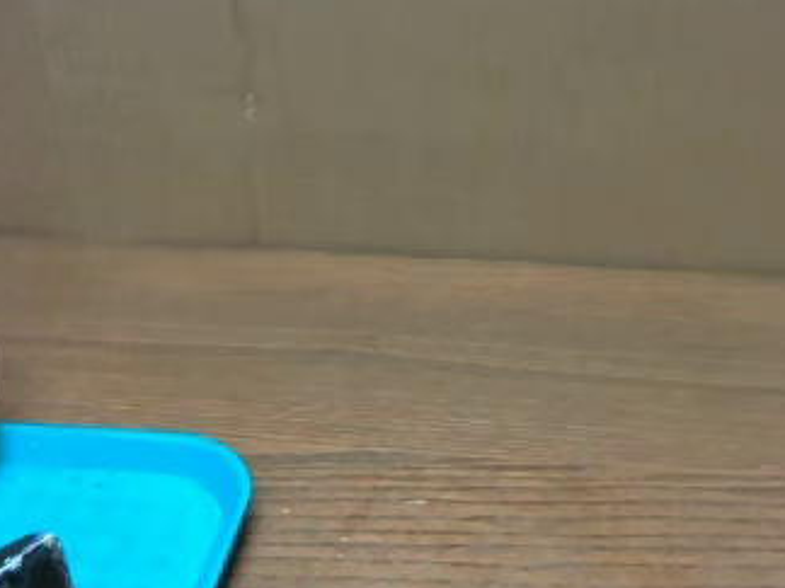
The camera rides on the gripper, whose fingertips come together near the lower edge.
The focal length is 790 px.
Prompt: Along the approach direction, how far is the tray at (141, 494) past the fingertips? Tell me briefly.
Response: 9 inches in the pointing direction.

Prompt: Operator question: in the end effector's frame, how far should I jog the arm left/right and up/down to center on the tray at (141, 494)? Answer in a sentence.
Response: It's 6 inches to the left and 7 inches down in the gripper's frame.

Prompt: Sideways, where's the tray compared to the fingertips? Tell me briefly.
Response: About 6 inches to the left.

